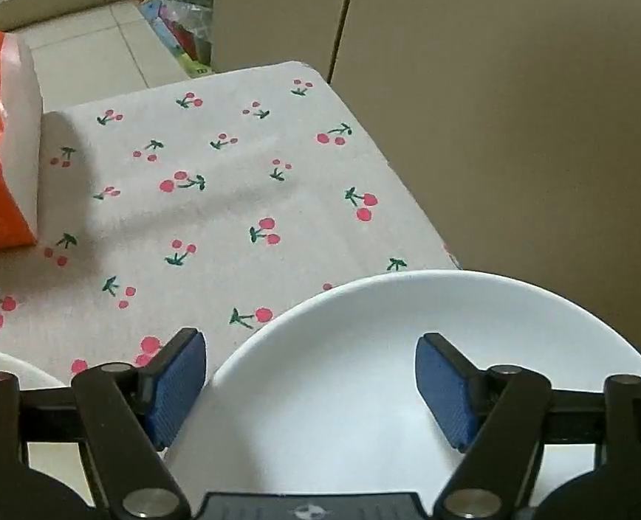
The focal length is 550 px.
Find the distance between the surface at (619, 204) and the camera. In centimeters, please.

33.5

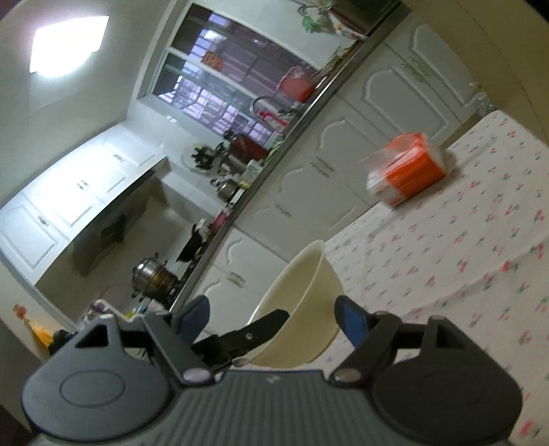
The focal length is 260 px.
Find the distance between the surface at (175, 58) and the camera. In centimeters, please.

162.1

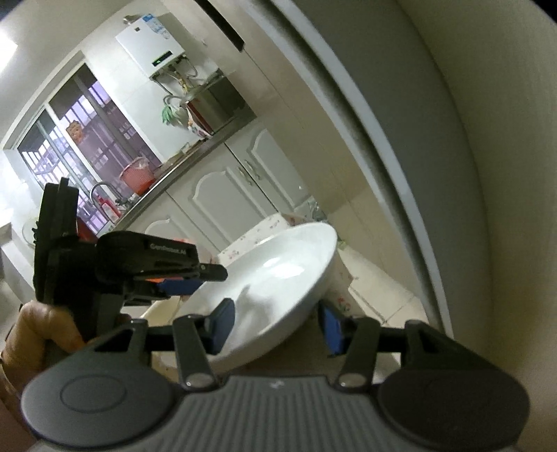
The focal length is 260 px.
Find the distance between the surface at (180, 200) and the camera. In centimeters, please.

126.1

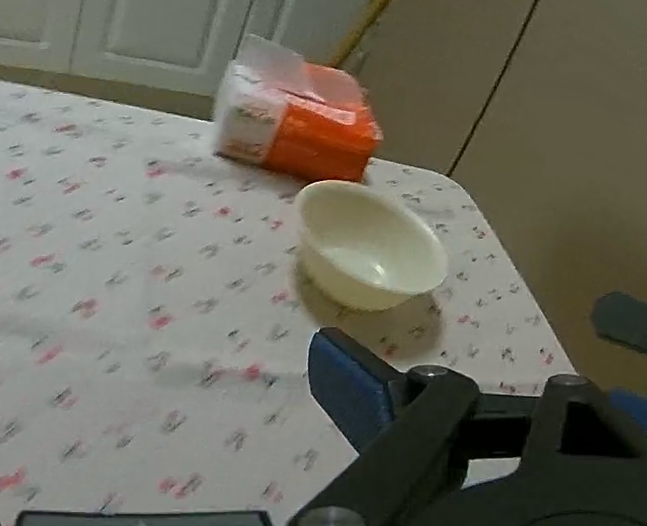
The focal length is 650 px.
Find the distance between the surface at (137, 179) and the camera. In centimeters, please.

40.7

